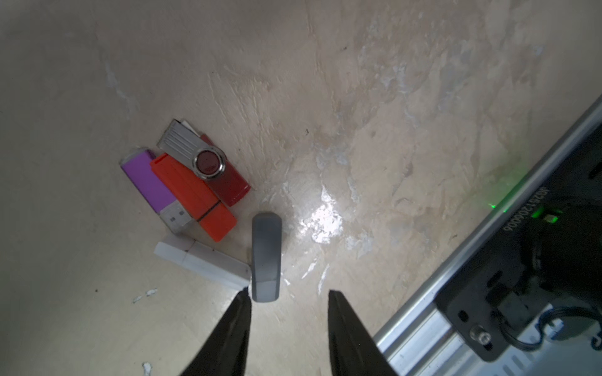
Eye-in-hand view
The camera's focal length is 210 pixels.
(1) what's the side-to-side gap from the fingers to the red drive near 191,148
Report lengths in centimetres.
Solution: 5.6 cm to the left.
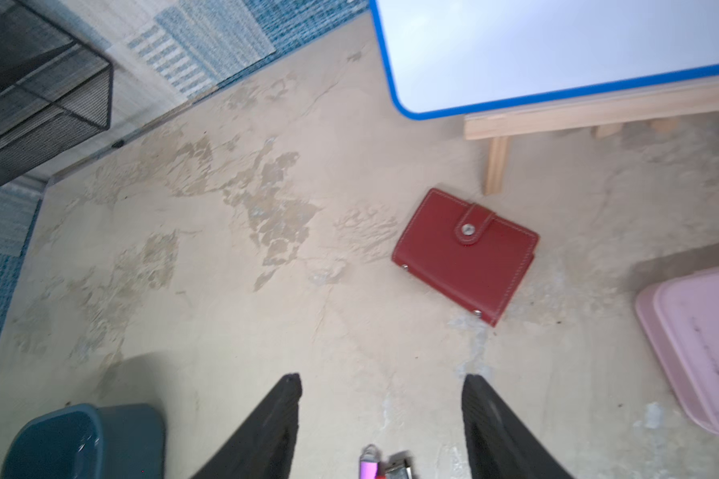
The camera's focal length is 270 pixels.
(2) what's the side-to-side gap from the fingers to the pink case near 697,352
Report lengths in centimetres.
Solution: 19.0 cm to the right.
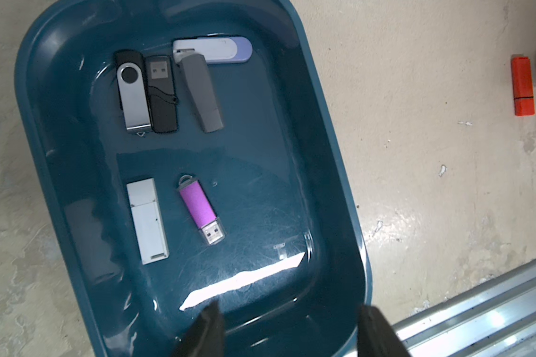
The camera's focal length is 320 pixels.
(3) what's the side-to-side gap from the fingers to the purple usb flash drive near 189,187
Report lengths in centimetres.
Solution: 7.8 cm to the left.
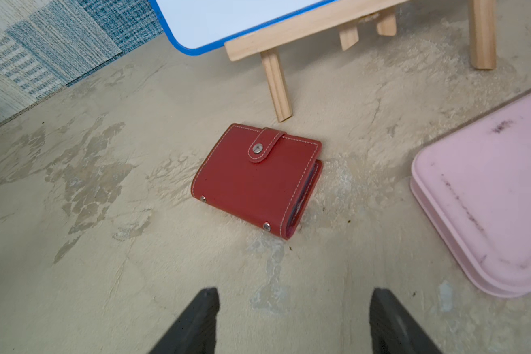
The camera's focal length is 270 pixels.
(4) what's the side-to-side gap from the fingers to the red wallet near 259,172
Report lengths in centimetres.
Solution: 3.2 cm to the left.
